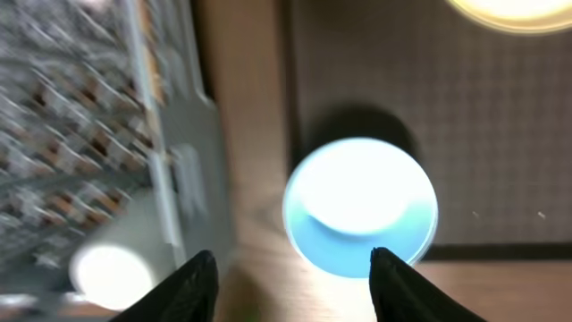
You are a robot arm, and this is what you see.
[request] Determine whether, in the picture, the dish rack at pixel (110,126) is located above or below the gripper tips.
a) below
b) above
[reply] b)
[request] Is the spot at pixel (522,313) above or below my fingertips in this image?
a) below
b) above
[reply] a)
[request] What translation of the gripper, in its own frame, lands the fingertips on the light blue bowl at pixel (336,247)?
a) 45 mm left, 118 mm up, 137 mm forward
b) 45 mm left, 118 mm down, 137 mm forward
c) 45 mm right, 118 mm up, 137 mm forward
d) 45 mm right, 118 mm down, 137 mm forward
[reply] d)
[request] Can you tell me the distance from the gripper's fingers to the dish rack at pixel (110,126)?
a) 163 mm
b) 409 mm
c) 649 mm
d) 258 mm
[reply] d)
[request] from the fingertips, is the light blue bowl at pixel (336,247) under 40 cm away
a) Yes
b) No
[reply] a)
